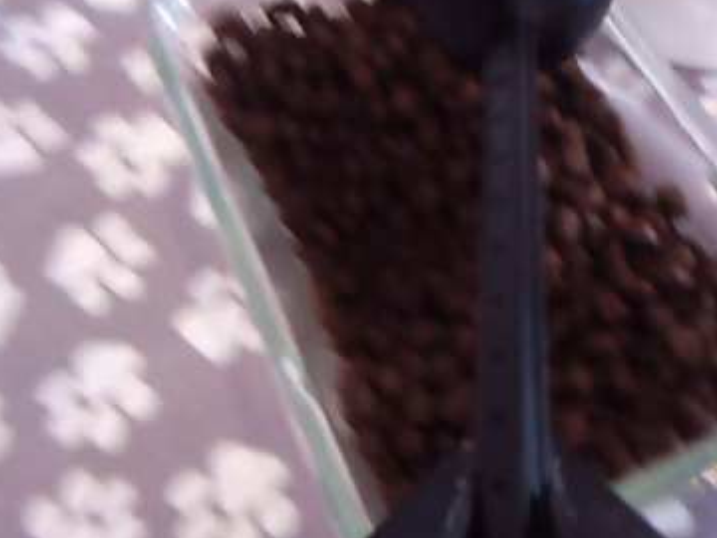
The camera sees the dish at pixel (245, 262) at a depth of 21.6 cm.
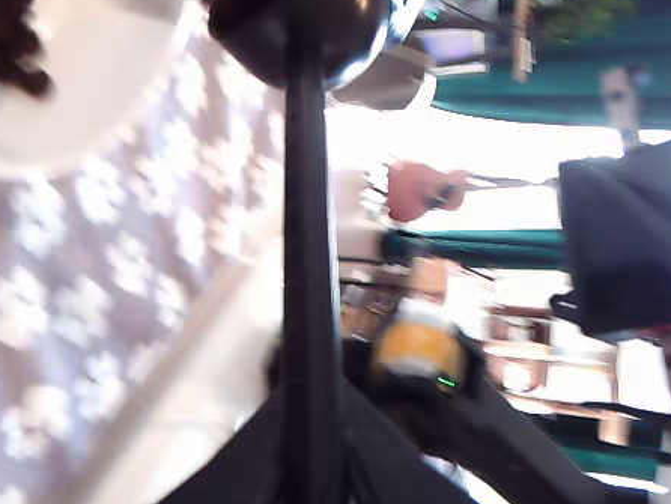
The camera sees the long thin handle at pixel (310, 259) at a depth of 12.1 cm.
